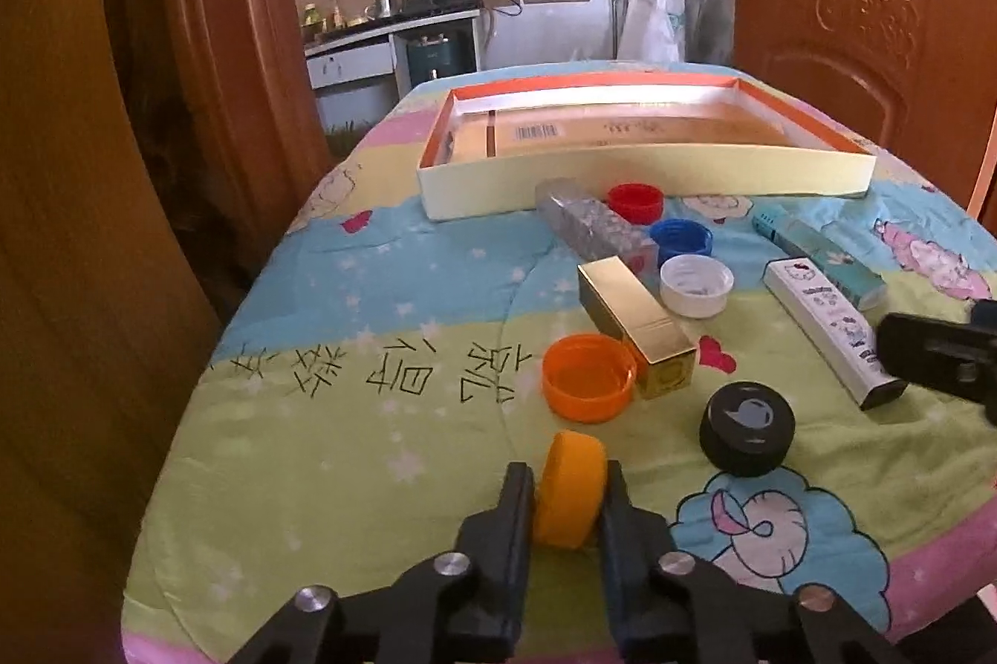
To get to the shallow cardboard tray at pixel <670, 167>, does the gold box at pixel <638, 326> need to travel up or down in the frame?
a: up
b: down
a: up
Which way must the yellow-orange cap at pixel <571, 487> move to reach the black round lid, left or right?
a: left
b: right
b: right
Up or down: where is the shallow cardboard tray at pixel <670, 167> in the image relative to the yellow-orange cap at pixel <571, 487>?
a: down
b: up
b: up
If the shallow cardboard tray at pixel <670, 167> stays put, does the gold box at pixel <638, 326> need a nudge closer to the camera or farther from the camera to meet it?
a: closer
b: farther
b: farther
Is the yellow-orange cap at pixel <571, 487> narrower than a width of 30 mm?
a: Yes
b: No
a: Yes
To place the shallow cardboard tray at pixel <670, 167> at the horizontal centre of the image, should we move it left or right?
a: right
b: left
b: left
